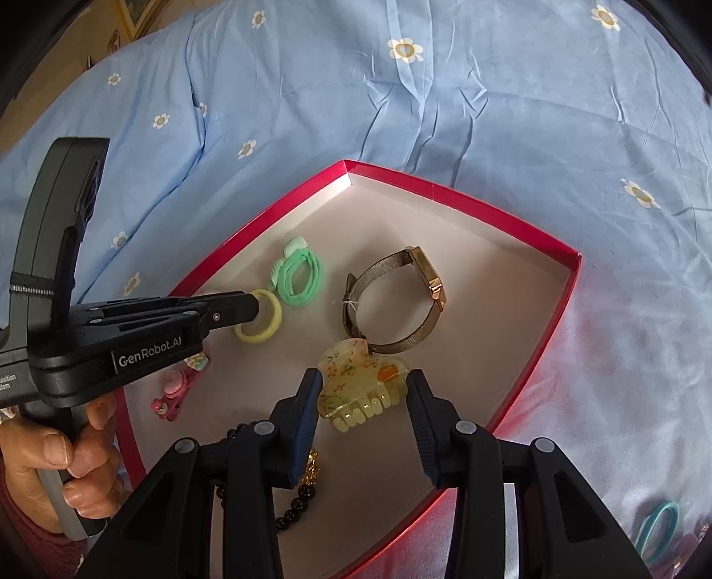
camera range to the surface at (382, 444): 11.6cm
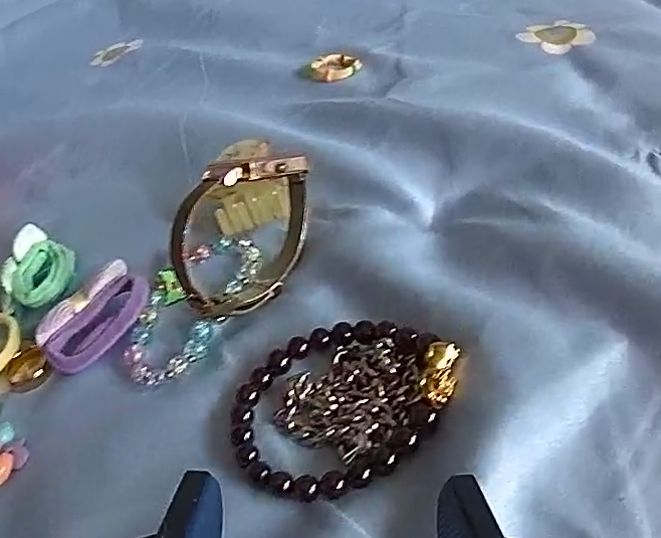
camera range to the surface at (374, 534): 14.9cm
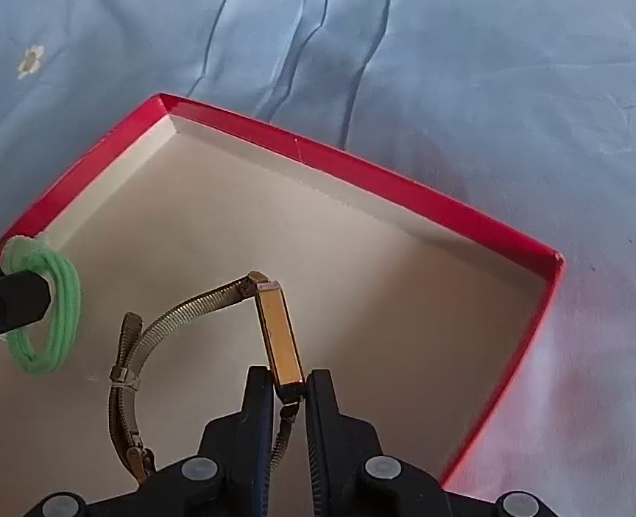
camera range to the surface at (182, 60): 31.6cm
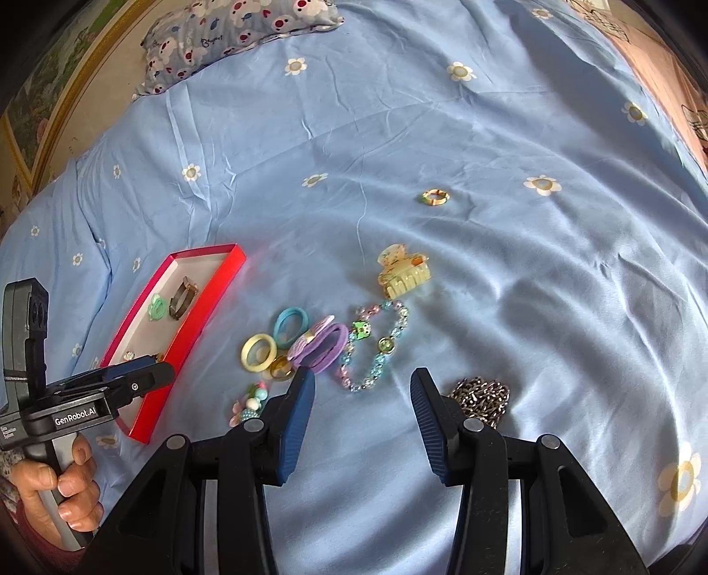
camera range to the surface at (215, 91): 40.3cm
